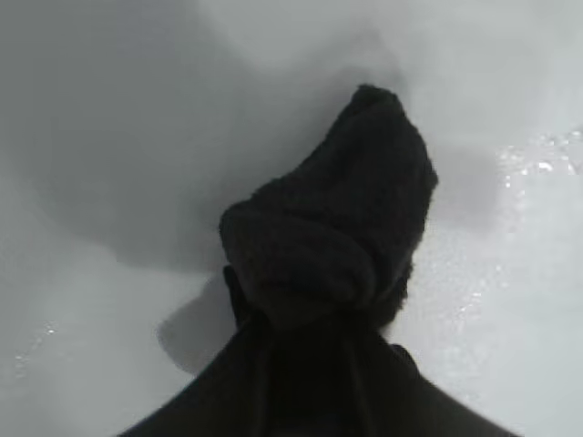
depth reading for the point at column 195, row 202: 6.1 in
the point at column 287, row 61 distance from lens: 5.5 in
depth at the point at column 83, row 178: 6.2 in
which nearer the point at column 100, row 229 vs the point at column 244, row 48: the point at column 244, row 48
the point at column 472, row 228 distance from lens: 6.0 in
distance from camera to the point at column 61, row 236: 6.5 in
